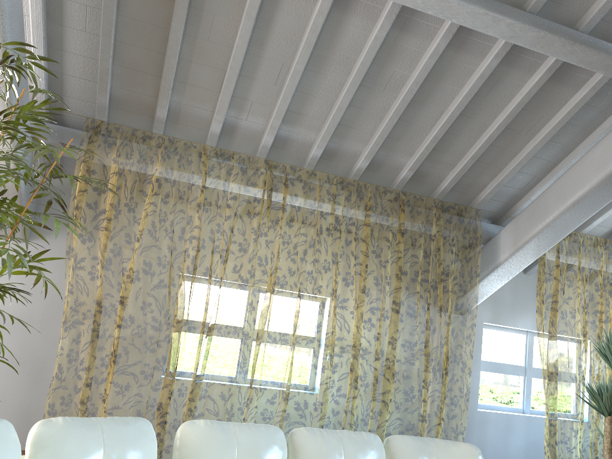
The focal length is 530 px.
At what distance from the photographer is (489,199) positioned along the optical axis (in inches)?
200

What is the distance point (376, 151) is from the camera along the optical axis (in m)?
4.42

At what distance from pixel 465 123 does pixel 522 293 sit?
2.64 metres

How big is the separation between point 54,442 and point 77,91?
2.85 metres

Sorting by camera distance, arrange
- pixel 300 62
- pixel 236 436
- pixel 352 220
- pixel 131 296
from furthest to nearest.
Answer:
pixel 352 220 > pixel 131 296 > pixel 300 62 > pixel 236 436

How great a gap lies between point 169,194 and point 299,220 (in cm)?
260

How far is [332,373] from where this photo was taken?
9396 millimetres

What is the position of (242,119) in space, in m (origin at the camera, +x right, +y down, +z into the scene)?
(-0.50, -0.87, 4.19)

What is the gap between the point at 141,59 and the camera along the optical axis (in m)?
3.73

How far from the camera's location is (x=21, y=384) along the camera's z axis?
4333 millimetres

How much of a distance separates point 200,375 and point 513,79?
37.7ft

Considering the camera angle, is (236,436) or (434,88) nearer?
(236,436)

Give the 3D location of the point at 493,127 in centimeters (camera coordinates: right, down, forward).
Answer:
(151, -82, 425)

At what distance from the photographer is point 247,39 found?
11.6 ft

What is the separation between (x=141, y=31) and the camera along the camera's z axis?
3.55m

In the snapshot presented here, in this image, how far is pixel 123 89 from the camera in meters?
3.93

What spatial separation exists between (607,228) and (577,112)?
184 cm

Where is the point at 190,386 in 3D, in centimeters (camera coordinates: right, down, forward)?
(-172, 233, 786)

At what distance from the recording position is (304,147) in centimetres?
446

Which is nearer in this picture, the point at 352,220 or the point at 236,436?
the point at 236,436

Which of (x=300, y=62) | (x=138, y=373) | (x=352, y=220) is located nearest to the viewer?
(x=300, y=62)

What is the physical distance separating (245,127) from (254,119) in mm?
118

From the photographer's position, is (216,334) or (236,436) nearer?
(236,436)
